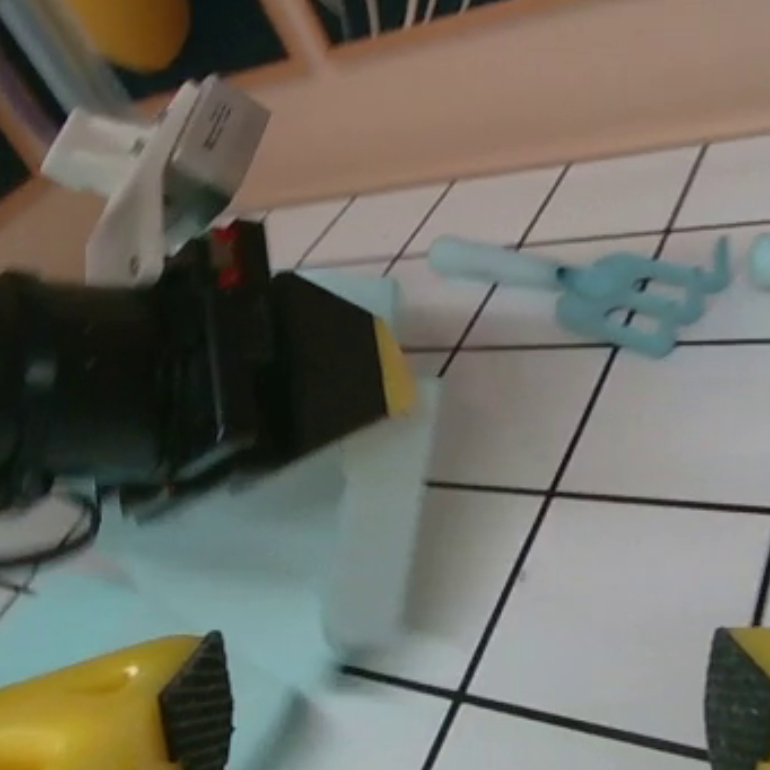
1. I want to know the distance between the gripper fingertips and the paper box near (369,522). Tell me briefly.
About 24.4 centimetres.
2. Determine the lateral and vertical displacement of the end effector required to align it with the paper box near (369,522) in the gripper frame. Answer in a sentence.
The gripper should go 3.2 centimetres to the left and 13.4 centimetres down.
